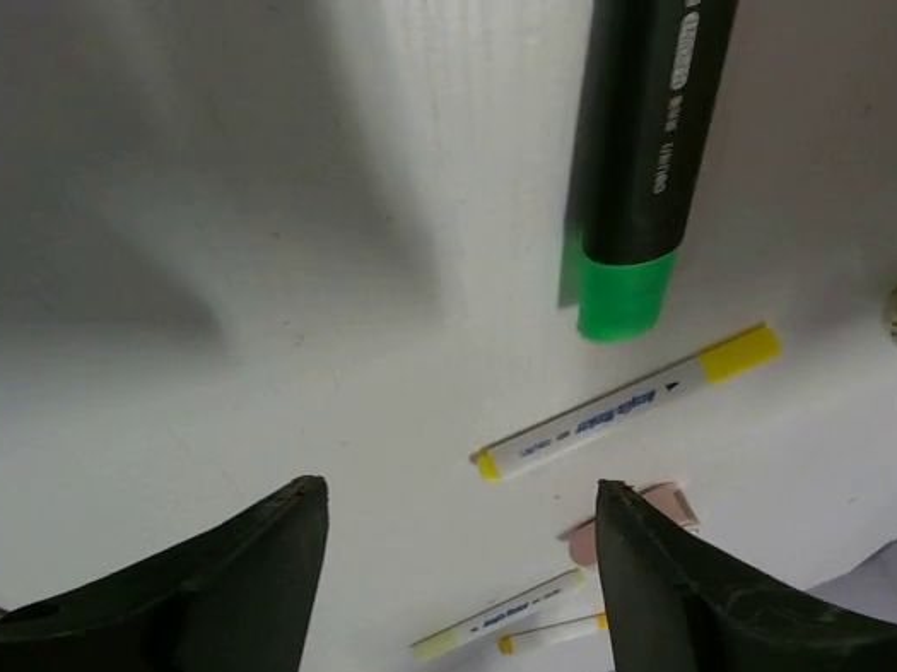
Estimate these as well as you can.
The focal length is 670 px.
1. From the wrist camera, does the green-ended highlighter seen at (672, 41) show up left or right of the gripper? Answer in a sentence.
Relative to the gripper, the green-ended highlighter is on the right.
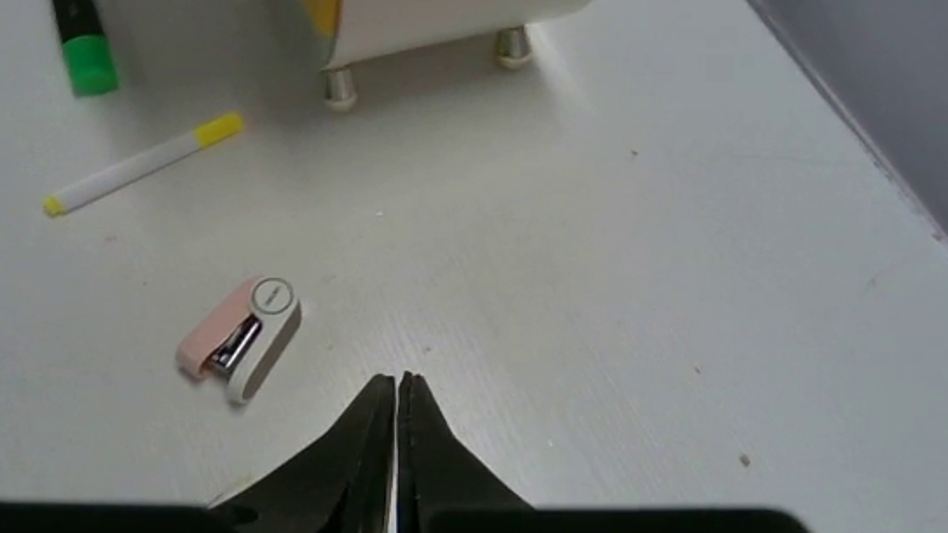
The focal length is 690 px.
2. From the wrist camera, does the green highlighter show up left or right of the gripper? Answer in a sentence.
Relative to the gripper, the green highlighter is on the left.
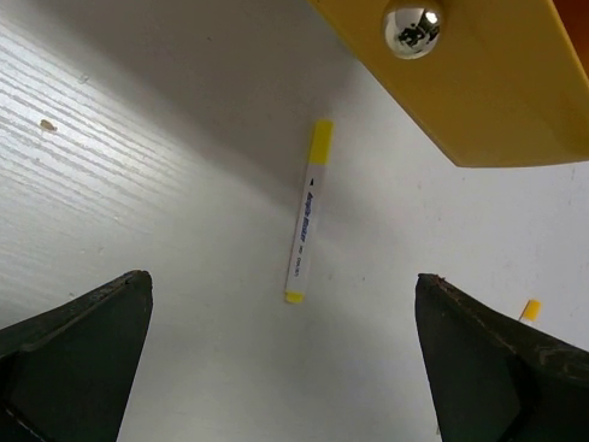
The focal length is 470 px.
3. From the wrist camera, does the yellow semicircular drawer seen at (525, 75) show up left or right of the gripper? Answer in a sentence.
Relative to the gripper, the yellow semicircular drawer is on the right.
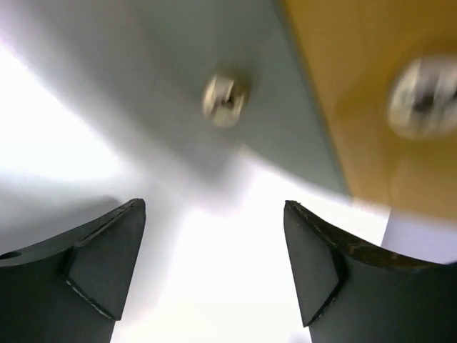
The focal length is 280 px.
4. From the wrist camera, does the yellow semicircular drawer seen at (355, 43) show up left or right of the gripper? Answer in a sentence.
Relative to the gripper, the yellow semicircular drawer is on the right.
